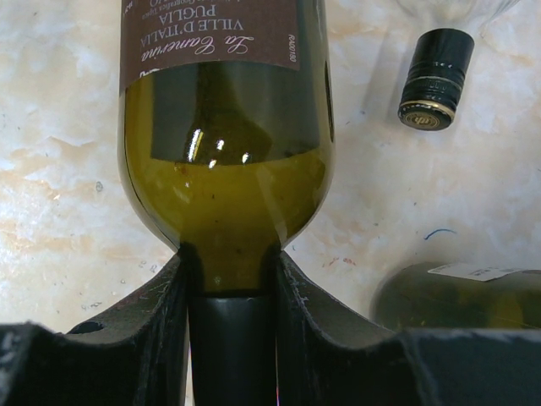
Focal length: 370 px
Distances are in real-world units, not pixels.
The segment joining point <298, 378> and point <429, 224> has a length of 0.182 meters.
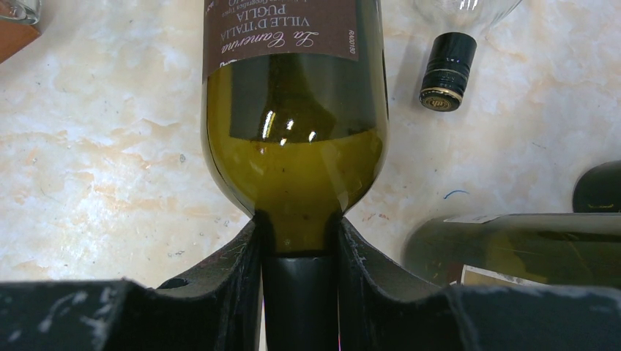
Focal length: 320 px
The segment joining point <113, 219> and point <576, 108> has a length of 0.381 meters.
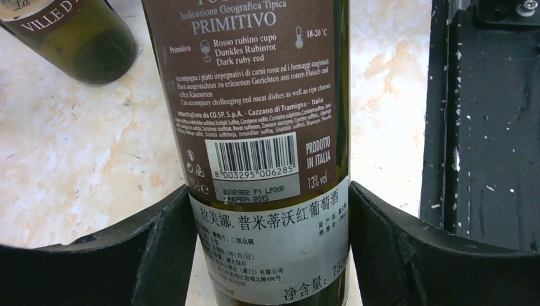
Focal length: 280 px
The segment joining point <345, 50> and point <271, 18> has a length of 0.032 meters.
